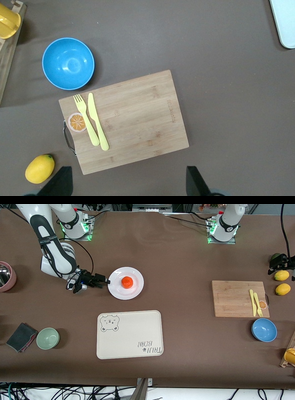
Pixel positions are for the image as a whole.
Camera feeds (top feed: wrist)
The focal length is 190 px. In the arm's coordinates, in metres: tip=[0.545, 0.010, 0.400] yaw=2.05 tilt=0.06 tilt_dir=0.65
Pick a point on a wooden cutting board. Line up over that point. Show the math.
Wooden cutting board: pixel (130, 120)
Spot straight below the gripper: (136, 99)
Offset right in the picture ≈ -0.018 m
Offset up in the picture ≈ -0.061 m
Picture right, in the arm's axes = (cos(yaw), sin(yaw)) = (cos(2.05), sin(2.05)) = (-0.461, 0.887)
Picture up, in the arm's axes = (-sin(yaw), cos(yaw)) = (-0.887, -0.461)
Move = offset right × picture right + offset up × picture up = -0.018 × (-0.461, 0.887) + (-0.061) × (-0.887, -0.461) = (0.062, 0.012) m
Target = tip + move = (0.545, 0.010) + (0.062, 0.012) = (0.607, 0.022) m
Length of the move = √(0.062² + 0.012²) = 0.063 m
Lined up before moving (within 0.02 m)? 0.063 ≥ 0.02, so no
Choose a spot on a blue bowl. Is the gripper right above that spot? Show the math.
Blue bowl: pixel (69, 64)
Spot straight below the gripper: (136, 99)
Offset right in the picture ≈ -0.188 m
Offset up in the picture ≈ 0.103 m
Picture right, in the arm's axes = (cos(yaw), sin(yaw)) = (cos(2.05), sin(2.05)) = (-0.461, 0.887)
Picture up, in the arm's axes = (-sin(yaw), cos(yaw)) = (-0.887, -0.461)
Move = offset right × picture right + offset up × picture up = -0.188 × (-0.461, 0.887) + 0.103 × (-0.887, -0.461) = (-0.005, -0.214) m
Target = tip + move = (0.545, 0.010) + (-0.005, -0.214) = (0.540, -0.204) m
Length of the move = √((-0.005)² + (-0.214)²) = 0.214 m
Lined up (within 0.02 m)? 0.214 ≥ 0.02, so no
